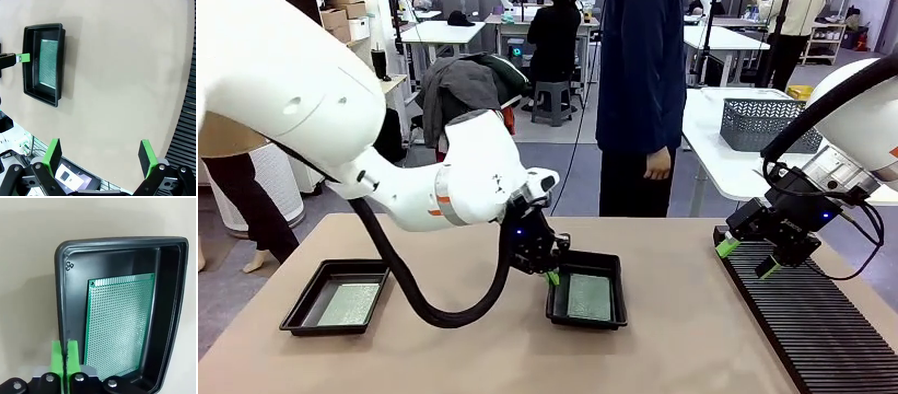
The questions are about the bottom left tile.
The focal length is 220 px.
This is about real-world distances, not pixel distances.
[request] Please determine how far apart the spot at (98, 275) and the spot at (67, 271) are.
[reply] The distance separating the spot at (98, 275) and the spot at (67, 271) is roughly 29 millimetres.
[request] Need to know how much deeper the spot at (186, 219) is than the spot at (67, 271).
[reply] The front-to-back separation from the spot at (67, 271) back to the spot at (186, 219) is 92 millimetres.
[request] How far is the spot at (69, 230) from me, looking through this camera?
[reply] The spot at (69, 230) has a depth from the camera of 176 millimetres.
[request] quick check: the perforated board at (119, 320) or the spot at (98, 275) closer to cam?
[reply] Weighing the perforated board at (119, 320) against the spot at (98, 275) for camera distance, the nearer is the spot at (98, 275).
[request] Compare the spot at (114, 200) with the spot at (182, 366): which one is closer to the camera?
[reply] When the spot at (114, 200) and the spot at (182, 366) are compared by distance to the camera, the closer is the spot at (114, 200).
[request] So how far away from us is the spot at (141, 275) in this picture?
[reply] Looking through the camera, the spot at (141, 275) is about 204 millimetres away.
